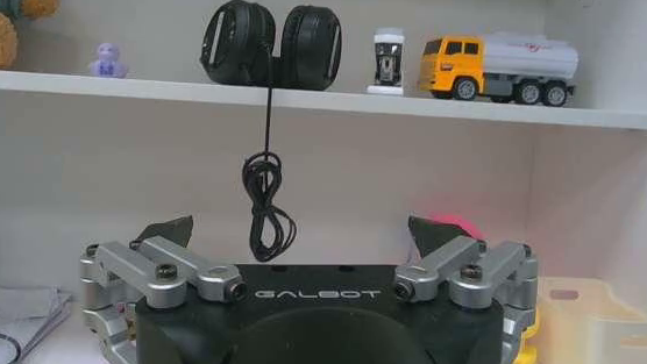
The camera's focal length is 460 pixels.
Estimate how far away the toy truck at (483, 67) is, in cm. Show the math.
Physical size ≈ 20.2 cm
Opposite edges: (420, 63), (575, 74)
Apparent size = √((575 - 420)² + (74 - 63)²) = 155 px
Distance = focal length × physical size / apparent size = 460 × 20.2 / 155 = 59.9 cm
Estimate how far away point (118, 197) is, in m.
0.696
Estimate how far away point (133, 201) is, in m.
0.699
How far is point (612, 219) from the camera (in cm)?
58.2
